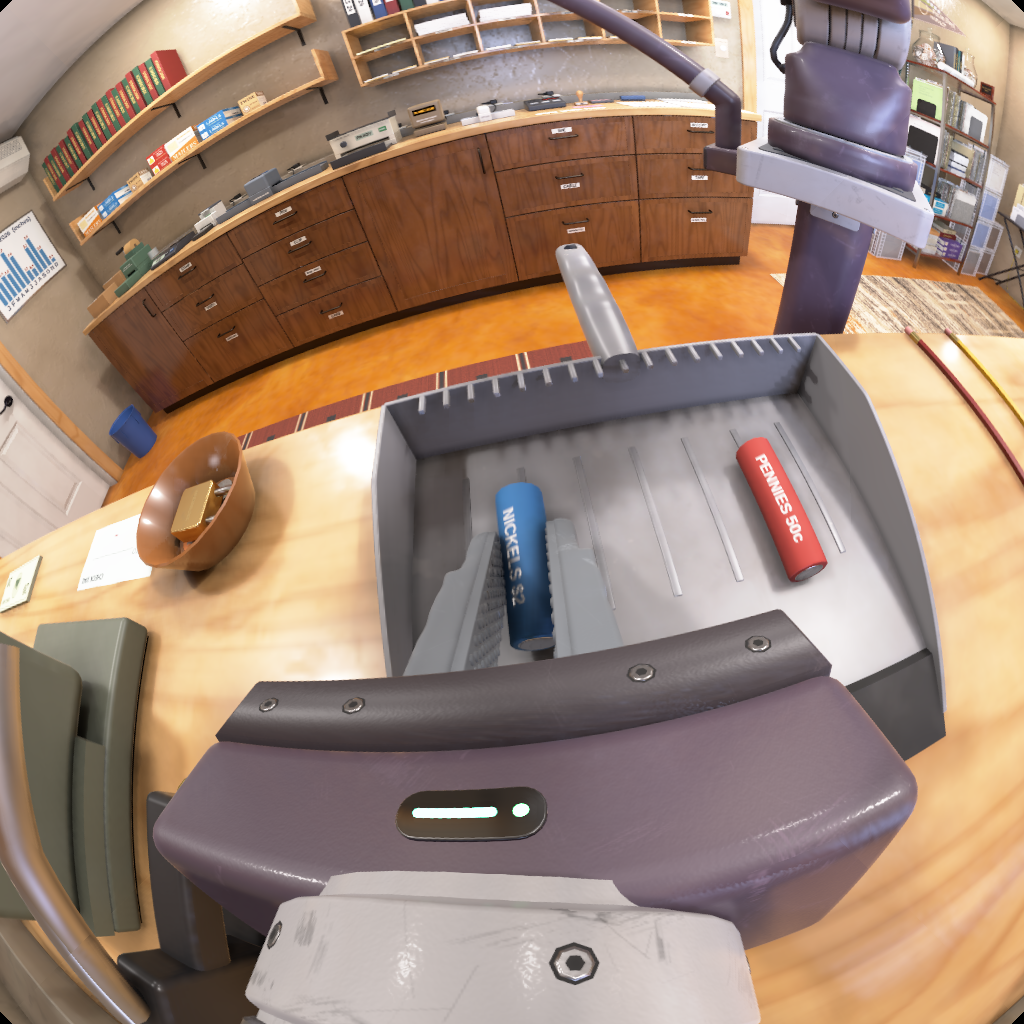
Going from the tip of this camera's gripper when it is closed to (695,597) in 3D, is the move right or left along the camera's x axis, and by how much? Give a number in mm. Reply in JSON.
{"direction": "right", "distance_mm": 73}

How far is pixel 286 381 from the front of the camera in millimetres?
1939

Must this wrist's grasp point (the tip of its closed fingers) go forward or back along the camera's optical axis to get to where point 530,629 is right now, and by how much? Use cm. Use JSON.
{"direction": "back", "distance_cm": 3.1}

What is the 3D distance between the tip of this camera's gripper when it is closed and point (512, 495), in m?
0.03

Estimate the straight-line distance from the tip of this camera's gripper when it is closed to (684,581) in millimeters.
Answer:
71

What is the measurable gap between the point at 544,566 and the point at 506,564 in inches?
0.62

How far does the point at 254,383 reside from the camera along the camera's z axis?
202.7 centimetres

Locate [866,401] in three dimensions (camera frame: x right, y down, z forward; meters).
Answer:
(0.175, -0.055, 0.157)

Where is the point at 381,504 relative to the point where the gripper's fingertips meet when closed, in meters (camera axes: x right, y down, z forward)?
(-0.063, -0.020, -0.002)

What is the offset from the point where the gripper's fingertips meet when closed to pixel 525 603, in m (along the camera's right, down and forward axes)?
(-0.001, 0.017, -0.025)

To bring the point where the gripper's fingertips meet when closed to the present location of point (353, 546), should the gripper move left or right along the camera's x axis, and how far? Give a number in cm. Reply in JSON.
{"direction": "left", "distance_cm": 9.3}

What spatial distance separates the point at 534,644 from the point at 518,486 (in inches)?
2.72

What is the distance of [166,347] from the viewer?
5.683ft

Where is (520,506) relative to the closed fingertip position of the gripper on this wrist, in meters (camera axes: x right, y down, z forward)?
(-0.003, -0.019, -0.001)

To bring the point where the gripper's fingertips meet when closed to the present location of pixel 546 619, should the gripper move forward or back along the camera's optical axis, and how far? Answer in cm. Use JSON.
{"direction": "back", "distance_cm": 2.9}

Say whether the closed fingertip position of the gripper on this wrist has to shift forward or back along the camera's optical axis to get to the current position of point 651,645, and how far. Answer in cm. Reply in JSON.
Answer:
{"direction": "back", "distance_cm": 11.5}

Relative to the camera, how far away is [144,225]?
1.50 meters

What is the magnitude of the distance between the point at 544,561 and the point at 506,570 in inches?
0.62

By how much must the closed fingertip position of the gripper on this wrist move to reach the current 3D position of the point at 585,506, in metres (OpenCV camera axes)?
(0.029, -0.020, 0.021)

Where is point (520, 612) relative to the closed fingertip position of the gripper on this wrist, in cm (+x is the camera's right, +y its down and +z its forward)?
(-0.3, 2.1, -2.6)
